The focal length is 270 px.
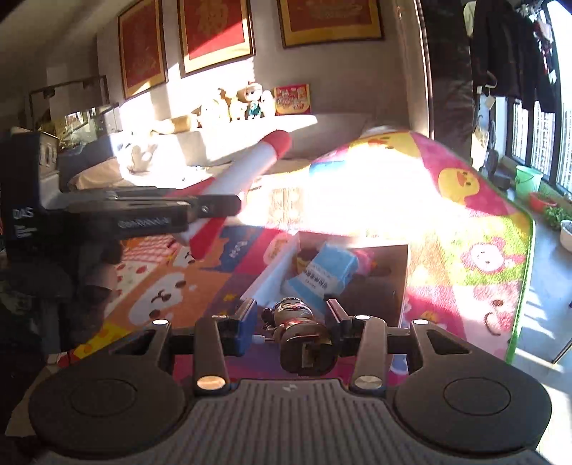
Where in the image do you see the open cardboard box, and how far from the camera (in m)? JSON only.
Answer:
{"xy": [390, 283], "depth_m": 0.316}

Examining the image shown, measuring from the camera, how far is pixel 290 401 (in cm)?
5.1

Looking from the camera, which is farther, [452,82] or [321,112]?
[321,112]

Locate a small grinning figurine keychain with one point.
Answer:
(297,314)

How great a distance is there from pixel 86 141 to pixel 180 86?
5.020 ft

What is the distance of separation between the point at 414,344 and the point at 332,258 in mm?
328

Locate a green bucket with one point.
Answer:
[528, 179]

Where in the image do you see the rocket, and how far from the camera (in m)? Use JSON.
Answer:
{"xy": [250, 160], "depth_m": 0.233}

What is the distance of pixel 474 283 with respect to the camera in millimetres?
374

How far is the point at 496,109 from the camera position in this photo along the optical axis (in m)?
2.571

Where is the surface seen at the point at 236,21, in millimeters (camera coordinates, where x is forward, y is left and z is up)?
(1446, 399, 1627)

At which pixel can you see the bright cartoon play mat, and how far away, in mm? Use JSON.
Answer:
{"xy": [464, 214], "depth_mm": 502}

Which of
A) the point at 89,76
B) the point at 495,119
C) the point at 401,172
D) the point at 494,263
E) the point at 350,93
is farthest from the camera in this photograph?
the point at 495,119

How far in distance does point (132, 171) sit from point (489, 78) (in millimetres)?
2969

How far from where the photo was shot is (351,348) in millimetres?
98

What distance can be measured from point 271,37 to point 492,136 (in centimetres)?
296.0

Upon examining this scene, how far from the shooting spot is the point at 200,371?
0.198ft

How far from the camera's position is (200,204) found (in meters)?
0.168

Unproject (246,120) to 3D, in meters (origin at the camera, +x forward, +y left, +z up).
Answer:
(1.731, 0.307, 0.855)

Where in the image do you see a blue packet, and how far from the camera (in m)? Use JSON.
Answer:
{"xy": [321, 271], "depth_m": 0.388}

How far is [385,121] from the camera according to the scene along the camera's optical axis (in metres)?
1.336

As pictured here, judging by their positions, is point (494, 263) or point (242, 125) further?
point (242, 125)

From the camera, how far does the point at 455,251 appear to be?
0.449 metres
